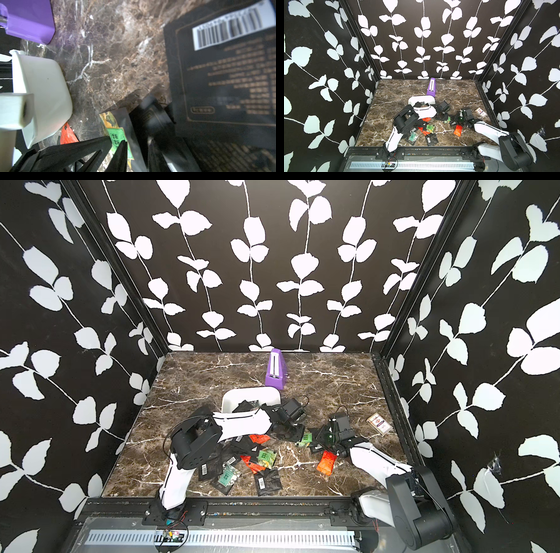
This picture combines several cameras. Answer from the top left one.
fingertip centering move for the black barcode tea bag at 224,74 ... Right: 6.1 cm, then up: 6.6 cm.
